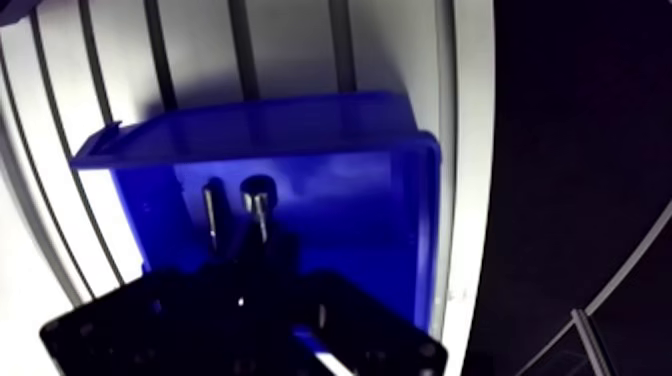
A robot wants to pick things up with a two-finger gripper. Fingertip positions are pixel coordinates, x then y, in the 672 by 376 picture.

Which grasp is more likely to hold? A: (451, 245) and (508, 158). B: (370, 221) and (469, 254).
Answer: B

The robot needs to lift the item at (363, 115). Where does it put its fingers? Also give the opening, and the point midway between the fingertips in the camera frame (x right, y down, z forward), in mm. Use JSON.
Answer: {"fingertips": [[253, 165], [280, 84]], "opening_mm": 37, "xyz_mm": [-26, -28, 148]}

